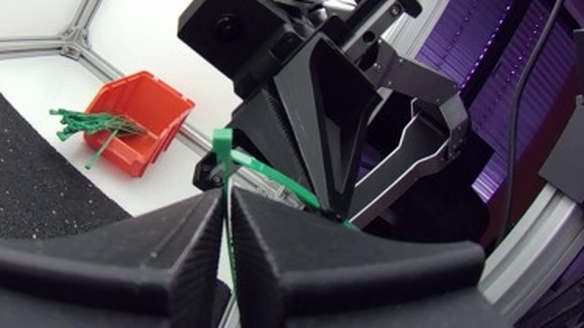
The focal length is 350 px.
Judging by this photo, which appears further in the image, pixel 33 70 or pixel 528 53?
pixel 528 53

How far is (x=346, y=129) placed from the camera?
0.173 m

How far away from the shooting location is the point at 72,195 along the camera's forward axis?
0.452 metres

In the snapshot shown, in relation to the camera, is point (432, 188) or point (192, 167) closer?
point (192, 167)

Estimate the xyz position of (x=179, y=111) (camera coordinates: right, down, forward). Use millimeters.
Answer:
(-243, -113, 735)

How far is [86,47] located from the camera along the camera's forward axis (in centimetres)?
80.1

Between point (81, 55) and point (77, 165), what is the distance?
0.457m

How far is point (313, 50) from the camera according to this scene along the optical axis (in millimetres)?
154

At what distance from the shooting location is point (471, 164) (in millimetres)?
1749

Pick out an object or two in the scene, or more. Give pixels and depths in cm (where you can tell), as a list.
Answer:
- red box (151, 101): 72.5 cm
- cable tie (223, 139)

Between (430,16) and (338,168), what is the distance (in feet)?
2.317

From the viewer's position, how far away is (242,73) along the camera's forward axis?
189 mm

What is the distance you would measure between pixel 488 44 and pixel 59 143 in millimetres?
2790

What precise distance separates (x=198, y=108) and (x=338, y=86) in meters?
0.735

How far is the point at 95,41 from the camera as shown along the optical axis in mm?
812

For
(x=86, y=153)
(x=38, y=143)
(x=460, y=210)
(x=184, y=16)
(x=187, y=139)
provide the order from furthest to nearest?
(x=460, y=210)
(x=187, y=139)
(x=86, y=153)
(x=38, y=143)
(x=184, y=16)

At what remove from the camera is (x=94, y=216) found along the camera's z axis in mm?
453

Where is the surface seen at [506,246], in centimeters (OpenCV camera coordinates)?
(11.5, 4.8, 16.0)
